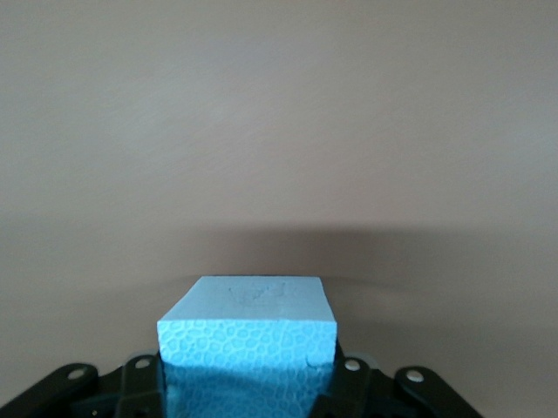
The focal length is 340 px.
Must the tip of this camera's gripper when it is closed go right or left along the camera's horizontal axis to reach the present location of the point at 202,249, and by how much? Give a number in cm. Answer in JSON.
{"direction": "left", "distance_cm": 3.0}

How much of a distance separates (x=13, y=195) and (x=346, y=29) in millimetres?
192

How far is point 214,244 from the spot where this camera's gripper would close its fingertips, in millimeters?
50

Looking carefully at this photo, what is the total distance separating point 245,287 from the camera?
15.5 cm

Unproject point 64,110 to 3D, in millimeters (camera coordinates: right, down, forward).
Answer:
(-111, -52, 172)

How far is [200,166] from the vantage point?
0.17m

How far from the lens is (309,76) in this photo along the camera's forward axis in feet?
0.56

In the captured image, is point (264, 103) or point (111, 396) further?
point (264, 103)

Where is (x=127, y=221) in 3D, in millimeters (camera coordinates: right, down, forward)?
(-80, 6, 176)

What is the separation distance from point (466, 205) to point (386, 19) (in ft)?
0.34

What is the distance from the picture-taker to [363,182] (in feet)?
0.57

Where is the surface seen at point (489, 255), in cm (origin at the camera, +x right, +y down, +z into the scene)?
(11.0, 2.4, 17.6)

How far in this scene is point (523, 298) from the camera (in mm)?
178

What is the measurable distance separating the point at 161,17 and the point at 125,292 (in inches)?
5.61

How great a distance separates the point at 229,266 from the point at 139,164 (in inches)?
2.79

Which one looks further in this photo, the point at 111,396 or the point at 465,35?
the point at 465,35

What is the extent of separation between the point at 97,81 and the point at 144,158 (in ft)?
0.15

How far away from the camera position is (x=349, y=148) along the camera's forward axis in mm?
173

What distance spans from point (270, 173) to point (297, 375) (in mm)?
96

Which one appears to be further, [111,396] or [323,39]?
[323,39]

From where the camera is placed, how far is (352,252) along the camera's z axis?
0.18m

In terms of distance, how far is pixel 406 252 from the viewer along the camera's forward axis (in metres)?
0.18

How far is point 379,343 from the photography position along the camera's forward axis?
0.18 m

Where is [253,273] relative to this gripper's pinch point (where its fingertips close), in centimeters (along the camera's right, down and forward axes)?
(-0.4, -2.6, 1.4)

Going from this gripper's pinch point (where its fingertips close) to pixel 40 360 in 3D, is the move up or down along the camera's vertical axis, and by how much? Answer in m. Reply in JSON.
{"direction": "down", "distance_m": 0.022}
